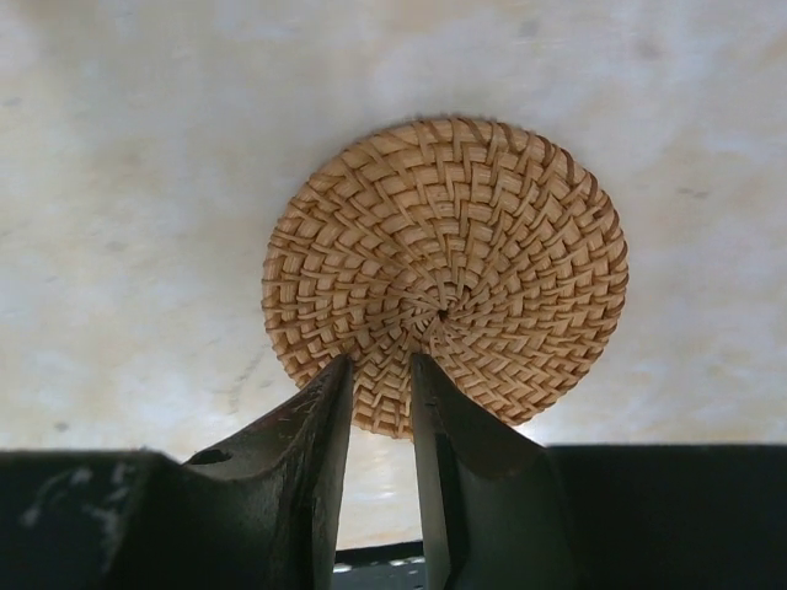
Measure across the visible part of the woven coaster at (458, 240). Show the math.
Actual size: about 10.4 cm
Opposite edges: (264, 295), (625, 255)
Apparent size = sqrt((625 - 264)^2 + (295 - 255)^2) = 363 px
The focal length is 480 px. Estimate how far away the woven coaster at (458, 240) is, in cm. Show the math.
Distance from the camera = focal length * actual size / apparent size = 480 * 10.4 / 363 = 13.8 cm
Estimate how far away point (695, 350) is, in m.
0.161
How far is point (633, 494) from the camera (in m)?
0.032
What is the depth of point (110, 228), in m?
0.132
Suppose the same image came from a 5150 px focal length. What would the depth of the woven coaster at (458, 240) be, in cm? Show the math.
Distance from the camera = focal length * actual size / apparent size = 5150 * 10.4 / 363 = 147.5 cm
